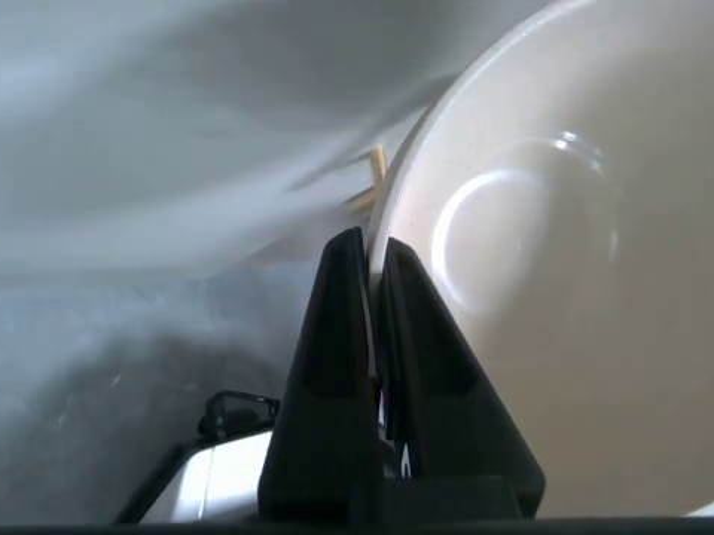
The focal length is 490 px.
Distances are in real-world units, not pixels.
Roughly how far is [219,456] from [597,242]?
497mm

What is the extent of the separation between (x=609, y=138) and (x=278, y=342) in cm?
71.8

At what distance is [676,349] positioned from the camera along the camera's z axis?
0.166 metres

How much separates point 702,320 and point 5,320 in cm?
72.1

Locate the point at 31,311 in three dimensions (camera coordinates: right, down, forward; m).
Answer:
(-0.434, 0.059, 0.619)

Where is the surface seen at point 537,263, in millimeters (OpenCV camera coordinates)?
(64, -1, 173)

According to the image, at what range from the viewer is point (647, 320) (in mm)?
171

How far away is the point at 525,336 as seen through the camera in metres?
0.173

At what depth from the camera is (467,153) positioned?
149 mm

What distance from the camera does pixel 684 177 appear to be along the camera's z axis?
162mm

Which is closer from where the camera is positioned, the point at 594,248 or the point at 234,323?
the point at 594,248

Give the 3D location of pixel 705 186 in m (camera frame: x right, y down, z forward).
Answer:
(0.113, -0.026, 0.160)

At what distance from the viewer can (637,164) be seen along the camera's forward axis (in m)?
0.164

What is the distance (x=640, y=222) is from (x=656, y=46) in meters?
0.059

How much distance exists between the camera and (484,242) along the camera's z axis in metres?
0.167

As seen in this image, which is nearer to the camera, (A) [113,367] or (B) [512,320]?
(B) [512,320]

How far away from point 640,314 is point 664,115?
6.6 cm

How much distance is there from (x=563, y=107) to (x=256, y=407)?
0.588 meters

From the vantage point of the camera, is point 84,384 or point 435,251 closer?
point 435,251

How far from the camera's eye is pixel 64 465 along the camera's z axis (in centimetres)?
63.6

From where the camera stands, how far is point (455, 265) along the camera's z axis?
16.5cm
